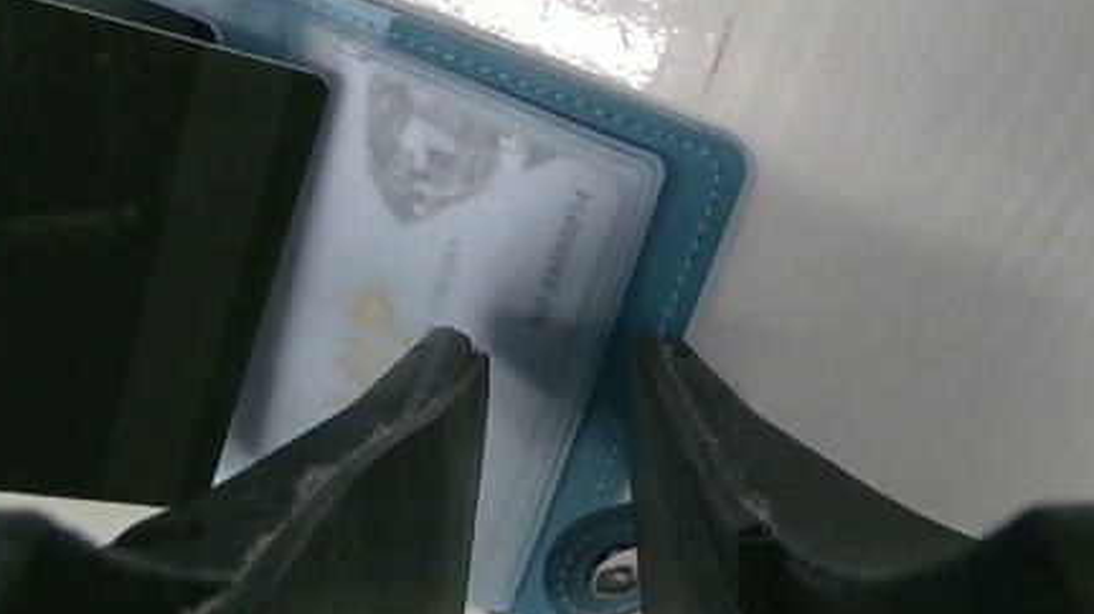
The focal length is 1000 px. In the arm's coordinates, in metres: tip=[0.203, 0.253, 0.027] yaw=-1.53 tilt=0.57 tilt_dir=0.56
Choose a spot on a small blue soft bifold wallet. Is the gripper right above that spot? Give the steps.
Small blue soft bifold wallet: at (493, 196)
Going straight down, the gripper lands at: (567, 331)
Offset right in the picture ≈ -0.012 m
Offset up in the picture ≈ 0.021 m
Picture right, in the arm's axes = (cos(yaw), sin(yaw)) = (cos(-1.53), sin(-1.53)) = (0.041, -0.999)
Picture up, in the arm's axes = (-sin(yaw), cos(yaw)) = (0.999, 0.041)
Move = offset right * picture right + offset up * picture up = -0.012 * (0.041, -0.999) + 0.021 * (0.999, 0.041) = (0.020, 0.013) m
Goal = tip + move = (0.203, 0.253) + (0.020, 0.013) = (0.223, 0.266) m
Distance to move = sqrt(0.020^2 + 0.013^2) = 0.024 m
Lined up (within 0.02 m)? 0.024 >= 0.02, so no
